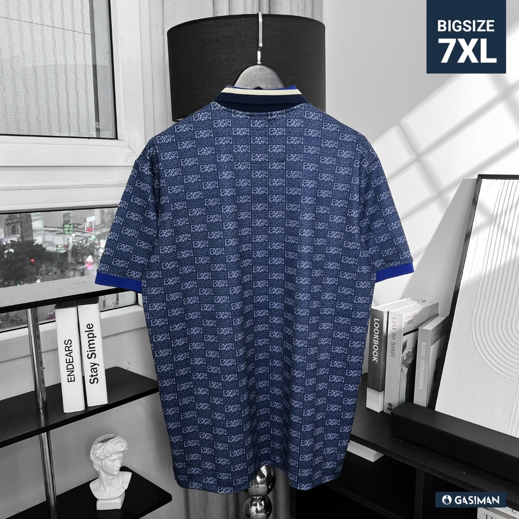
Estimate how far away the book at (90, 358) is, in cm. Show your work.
Edge pixels: (87, 298), (97, 404)
Actual size ≈ 27.8 cm
Size in the image = √((97 − 87)² + (404 − 298)²) = 106 px
Focal length ≈ 520 px
Depth = focal length × actual size ÷ size in the image = 520 × 27.8 ÷ 106 = 136.4 cm
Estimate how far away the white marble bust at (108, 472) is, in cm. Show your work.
Edge pixels: (110, 434), (110, 509)
Actual size ≈ 20.7 cm
Size in the image = 509 − 434 = 75 px
Depth = focal length × actual size ÷ size in the image = 520 × 20.7 ÷ 75 = 143.5 cm
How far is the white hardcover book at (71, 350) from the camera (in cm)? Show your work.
Edge pixels: (65, 302), (73, 411)
Actual size ≈ 27.9 cm
Size in the image = √((73 − 65)² + (411 − 302)²) = 109 px
Depth = focal length × actual size ÷ size in the image = 520 × 27.9 ÷ 109 = 133.1 cm
